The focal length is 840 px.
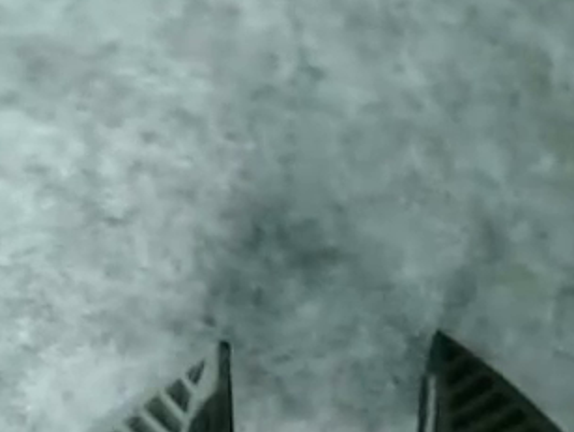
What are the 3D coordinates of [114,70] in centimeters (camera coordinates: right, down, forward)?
(-2.2, -1.9, 11.1)

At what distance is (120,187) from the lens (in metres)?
0.114

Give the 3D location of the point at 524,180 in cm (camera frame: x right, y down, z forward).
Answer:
(3.2, -0.5, 11.3)

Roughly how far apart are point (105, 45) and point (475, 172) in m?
0.051

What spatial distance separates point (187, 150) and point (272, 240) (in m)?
0.016

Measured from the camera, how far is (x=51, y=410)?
0.123 m

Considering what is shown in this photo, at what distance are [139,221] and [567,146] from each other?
0.058m

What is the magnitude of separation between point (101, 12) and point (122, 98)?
1.1 cm

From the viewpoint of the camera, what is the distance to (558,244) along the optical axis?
0.115m

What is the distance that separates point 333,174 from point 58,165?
0.119ft

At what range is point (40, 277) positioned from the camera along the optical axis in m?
0.118

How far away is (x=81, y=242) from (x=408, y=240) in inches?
1.76

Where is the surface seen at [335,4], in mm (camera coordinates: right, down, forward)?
(6, -27, 109)

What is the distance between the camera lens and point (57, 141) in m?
0.113

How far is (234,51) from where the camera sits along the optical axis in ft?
0.361

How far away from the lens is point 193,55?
110 mm

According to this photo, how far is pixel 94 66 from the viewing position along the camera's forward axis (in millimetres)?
111

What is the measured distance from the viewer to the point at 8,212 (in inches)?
4.54
